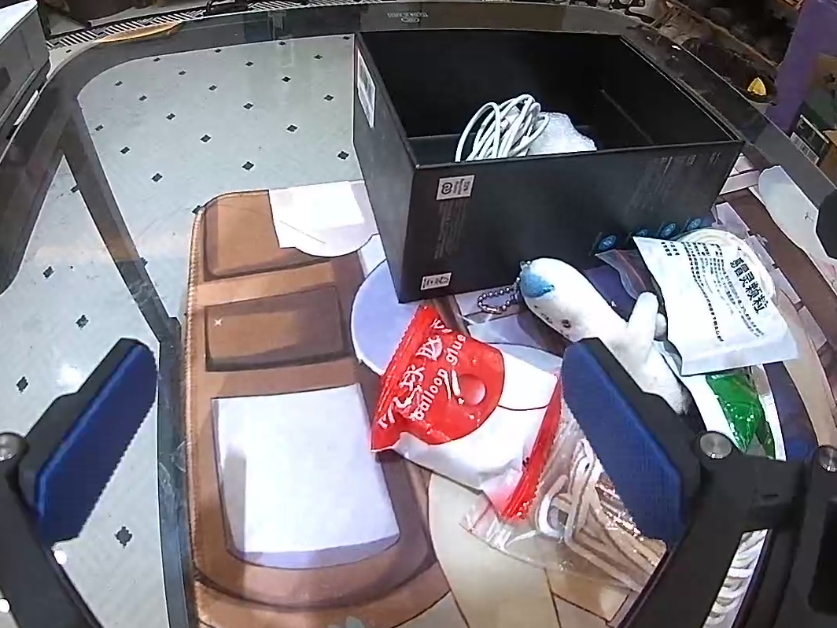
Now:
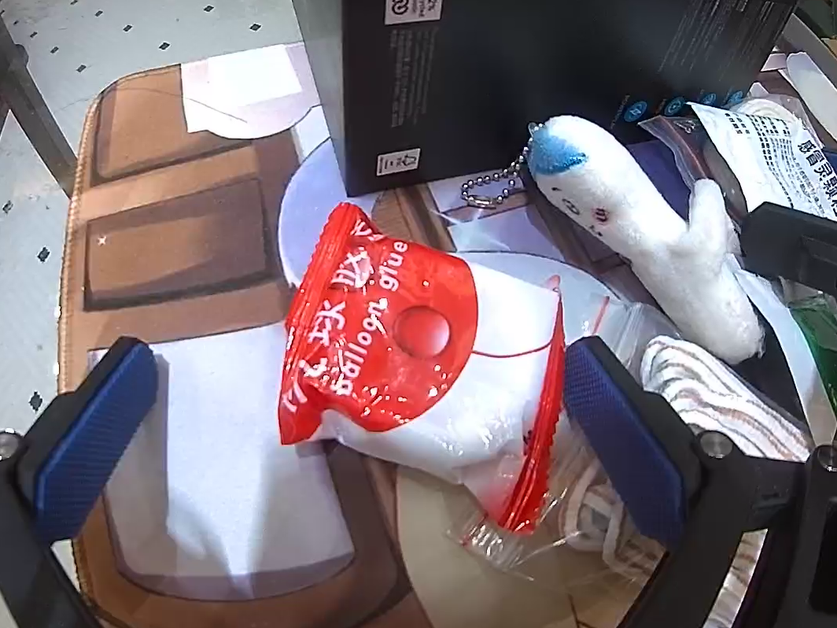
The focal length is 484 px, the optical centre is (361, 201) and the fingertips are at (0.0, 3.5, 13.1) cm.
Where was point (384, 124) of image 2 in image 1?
[429, 257]
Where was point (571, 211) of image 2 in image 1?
[547, 320]
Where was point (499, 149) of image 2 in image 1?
[504, 273]
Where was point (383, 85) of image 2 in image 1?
[431, 234]
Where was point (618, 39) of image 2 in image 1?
[590, 198]
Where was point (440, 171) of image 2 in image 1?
[463, 288]
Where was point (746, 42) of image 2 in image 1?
[697, 184]
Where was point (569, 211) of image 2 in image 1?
[546, 320]
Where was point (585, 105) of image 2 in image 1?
[567, 241]
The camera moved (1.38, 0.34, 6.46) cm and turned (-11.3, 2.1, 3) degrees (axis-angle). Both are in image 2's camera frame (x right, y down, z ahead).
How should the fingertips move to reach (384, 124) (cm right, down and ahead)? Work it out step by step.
Match in image 1: (429, 257)
Lens distortion: small
Corrected for the turn = (429, 257) rotated by (11.3, -2.1, -3) degrees = (411, 158)
Shift in y = 158 - 124 = 34 px
Pixels from centre = 158 - 201 = -43 px
Depth = (focal length * move down - pixels from centre * move ahead) / shift = (484 * 0.34 - (-43) * 6.46) / 34 = (164.56 - (-277.78)) / 34 = 442.34 / 34 = 13.0 cm
Right of the camera = (x - centre x) * depth / focal length = (384 - 361) * 13.0 / 484 = 0.6 cm
Down from the camera = (y - centre y) * depth / focal length = (124 - 201) * 13.0 / 484 = -2.1 cm
From the fingertips = (right, down, depth) - fingertips = (0.6, -2.1, 13.0) - (0.0, 3.5, 13.1) = (0.6, -5.6, -0.1) cm
Is that point where the fingertips would close? no
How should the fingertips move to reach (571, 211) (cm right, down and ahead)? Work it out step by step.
Match in image 1: (547, 320)
Lens distortion: too large to triangulate
Depth by eye ~ 11.6 cm
Right of the camera ~ 5.4 cm
Down from the camera ~ 0.3 cm
From the fingertips = (right, down, depth) - fingertips = (5.4, 0.3, 11.6) - (0.0, 3.5, 13.1) = (5.4, -3.2, -1.5) cm
Is that point where the fingertips would close? no
